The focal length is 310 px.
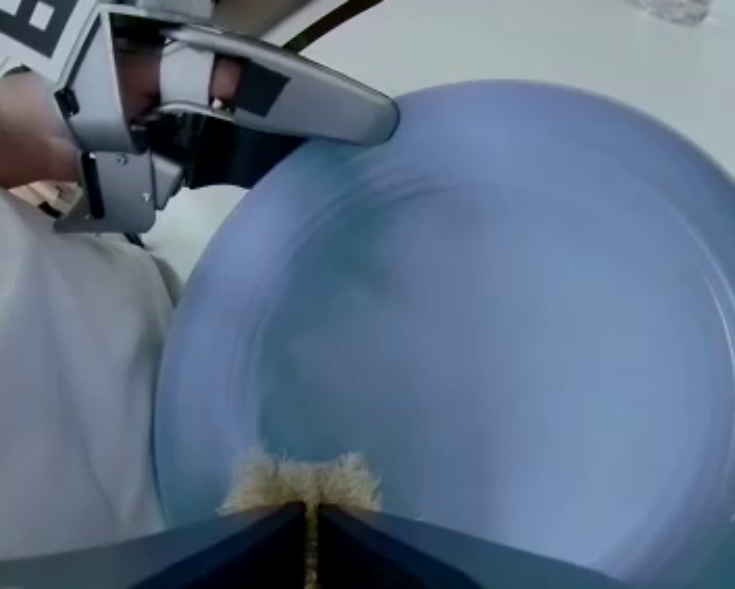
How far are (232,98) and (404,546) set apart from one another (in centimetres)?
16.7

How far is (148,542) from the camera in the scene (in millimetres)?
50

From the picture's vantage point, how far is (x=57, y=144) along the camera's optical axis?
0.111 m

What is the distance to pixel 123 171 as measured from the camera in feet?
0.408

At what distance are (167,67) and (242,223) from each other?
8.4 centimetres

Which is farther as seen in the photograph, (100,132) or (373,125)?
(373,125)

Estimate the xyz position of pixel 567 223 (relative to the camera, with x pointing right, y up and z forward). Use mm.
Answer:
(85, 32, 128)

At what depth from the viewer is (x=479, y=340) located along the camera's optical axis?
13.0 cm

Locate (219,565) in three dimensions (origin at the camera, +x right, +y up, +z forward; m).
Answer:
(-0.032, -0.060, 0.049)

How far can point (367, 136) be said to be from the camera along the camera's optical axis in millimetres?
147

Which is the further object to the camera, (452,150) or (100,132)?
(452,150)

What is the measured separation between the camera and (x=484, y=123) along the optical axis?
0.140m

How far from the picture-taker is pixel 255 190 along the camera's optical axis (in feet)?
0.536

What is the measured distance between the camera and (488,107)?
0.450 feet

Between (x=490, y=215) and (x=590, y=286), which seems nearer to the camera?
(x=590, y=286)

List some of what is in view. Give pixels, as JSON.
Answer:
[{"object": "thin yellowish sponge", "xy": [298, 485]}]

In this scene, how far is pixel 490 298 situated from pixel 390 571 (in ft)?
0.356

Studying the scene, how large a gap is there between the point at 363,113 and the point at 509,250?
88 mm
